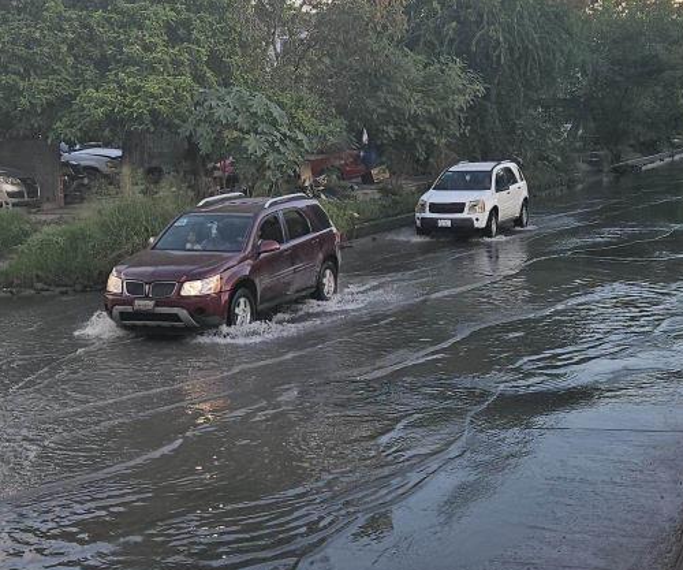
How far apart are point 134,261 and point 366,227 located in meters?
12.5

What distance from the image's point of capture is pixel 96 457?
7.75m

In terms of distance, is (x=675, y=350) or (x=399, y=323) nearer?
(x=675, y=350)

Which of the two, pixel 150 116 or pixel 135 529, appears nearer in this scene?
pixel 135 529

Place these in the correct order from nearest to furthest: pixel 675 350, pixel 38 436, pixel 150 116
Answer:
pixel 38 436 → pixel 675 350 → pixel 150 116

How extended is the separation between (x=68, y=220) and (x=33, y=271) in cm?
234

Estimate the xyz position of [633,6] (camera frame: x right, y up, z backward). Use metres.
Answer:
(15.22, 14.54, -51.51)

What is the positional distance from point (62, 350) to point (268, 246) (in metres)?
2.88

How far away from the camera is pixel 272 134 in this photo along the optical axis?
20925mm

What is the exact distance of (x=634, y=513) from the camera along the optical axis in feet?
20.6

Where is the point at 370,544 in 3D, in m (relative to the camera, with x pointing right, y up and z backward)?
(0.18, -1.55, -5.96)

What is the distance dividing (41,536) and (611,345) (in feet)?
22.7

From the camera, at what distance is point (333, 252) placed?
48.7 ft

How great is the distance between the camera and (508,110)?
34235 mm

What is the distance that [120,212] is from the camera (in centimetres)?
1764

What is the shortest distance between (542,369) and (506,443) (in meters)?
2.41

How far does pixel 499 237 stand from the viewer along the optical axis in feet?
75.4

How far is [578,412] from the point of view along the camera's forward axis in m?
8.58

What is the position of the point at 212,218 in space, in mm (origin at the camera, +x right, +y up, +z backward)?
(-1733, 900, -13417)

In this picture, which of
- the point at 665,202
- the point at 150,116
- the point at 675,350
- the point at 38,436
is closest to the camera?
the point at 38,436

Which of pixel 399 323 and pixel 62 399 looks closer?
pixel 62 399

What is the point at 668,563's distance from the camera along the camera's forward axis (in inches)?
218

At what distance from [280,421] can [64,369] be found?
330cm
